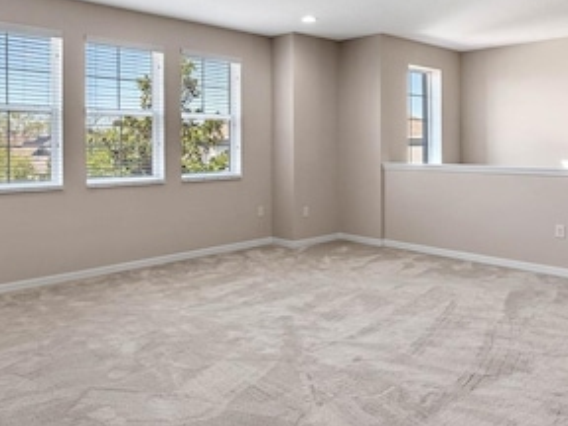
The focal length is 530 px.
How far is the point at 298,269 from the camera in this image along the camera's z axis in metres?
5.44

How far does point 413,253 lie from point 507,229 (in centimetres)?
108

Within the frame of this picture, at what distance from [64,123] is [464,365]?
148 inches

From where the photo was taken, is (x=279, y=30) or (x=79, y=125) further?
(x=279, y=30)

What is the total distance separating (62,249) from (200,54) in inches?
98.7

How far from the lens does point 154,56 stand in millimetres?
5348

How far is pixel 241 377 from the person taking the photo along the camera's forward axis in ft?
9.74

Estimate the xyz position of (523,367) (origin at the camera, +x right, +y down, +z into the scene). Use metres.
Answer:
(1.32, 0.83, 3.13)

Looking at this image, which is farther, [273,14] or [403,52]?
[403,52]

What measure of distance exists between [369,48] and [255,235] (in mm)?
2741

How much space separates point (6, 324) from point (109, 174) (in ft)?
6.04

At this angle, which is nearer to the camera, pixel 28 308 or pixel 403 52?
pixel 28 308

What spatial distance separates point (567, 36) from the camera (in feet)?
22.1

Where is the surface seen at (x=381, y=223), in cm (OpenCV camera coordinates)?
(119, 9, 664)

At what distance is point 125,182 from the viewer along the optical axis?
5.21m

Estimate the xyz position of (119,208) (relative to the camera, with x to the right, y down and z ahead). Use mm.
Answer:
(-1627, -74, 5194)

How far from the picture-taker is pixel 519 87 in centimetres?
737

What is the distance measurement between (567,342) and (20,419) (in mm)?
3138

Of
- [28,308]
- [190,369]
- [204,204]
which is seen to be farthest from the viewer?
[204,204]

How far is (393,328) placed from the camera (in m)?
3.75

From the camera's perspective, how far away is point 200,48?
5.67 m

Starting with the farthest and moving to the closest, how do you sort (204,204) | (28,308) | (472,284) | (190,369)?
(204,204) > (472,284) > (28,308) > (190,369)

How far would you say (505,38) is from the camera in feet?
22.5
